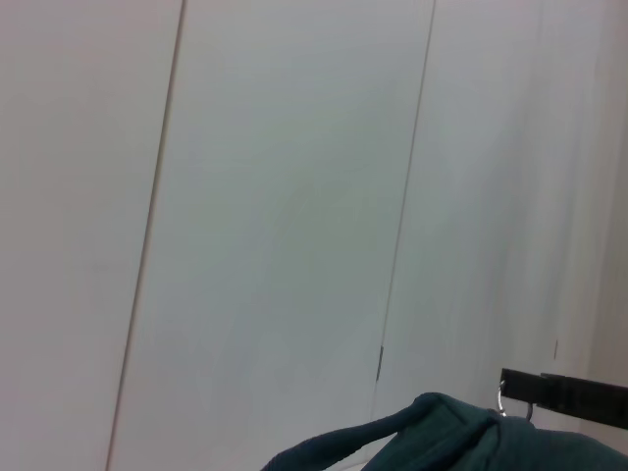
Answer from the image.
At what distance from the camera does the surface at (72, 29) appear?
39.2 cm

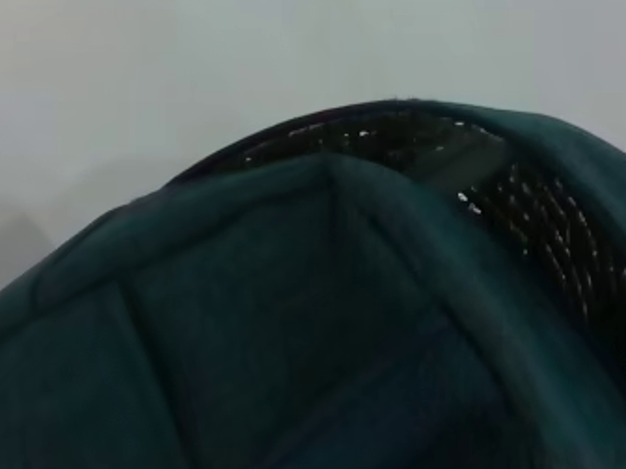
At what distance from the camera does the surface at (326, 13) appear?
55.2 cm

